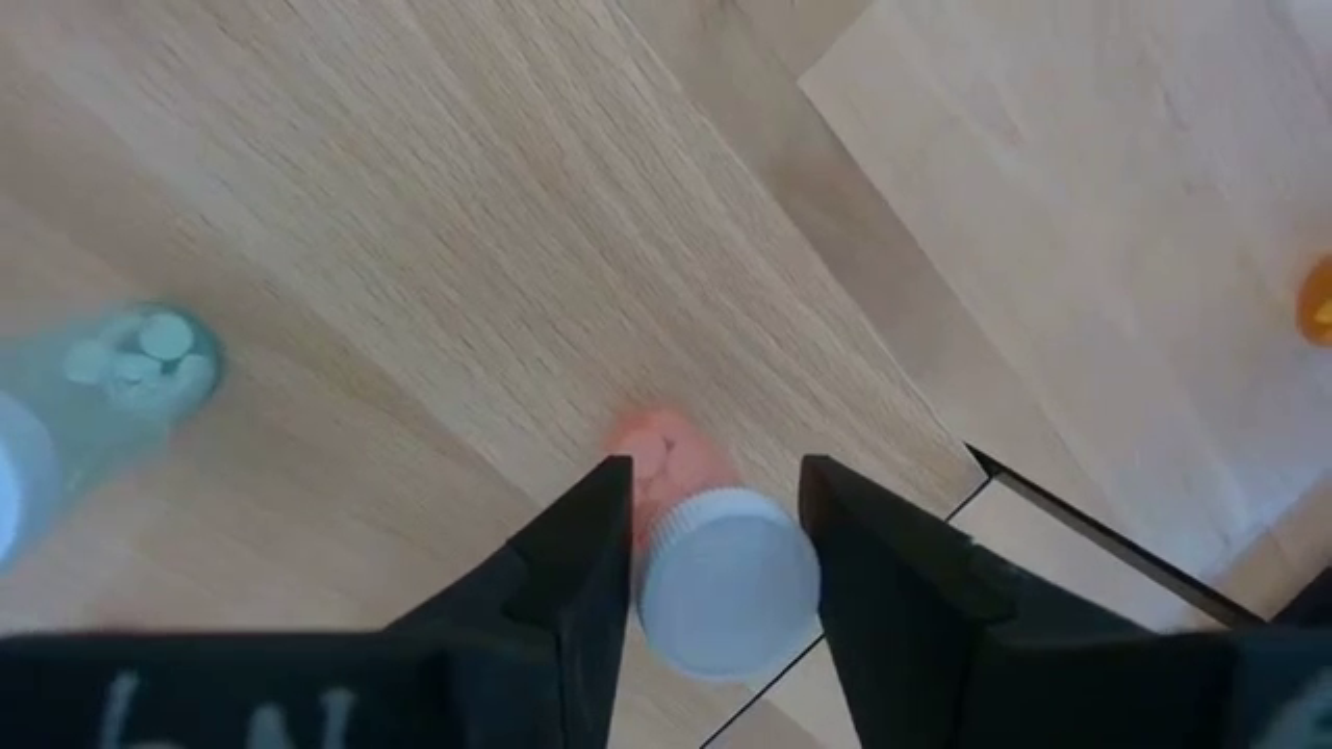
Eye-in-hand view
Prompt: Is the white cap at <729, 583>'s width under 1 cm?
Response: no

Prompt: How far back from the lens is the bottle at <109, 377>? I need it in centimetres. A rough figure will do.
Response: 12 cm

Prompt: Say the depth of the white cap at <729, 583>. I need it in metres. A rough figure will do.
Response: 0.09 m

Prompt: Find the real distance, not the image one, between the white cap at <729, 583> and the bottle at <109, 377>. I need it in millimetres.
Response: 112 mm

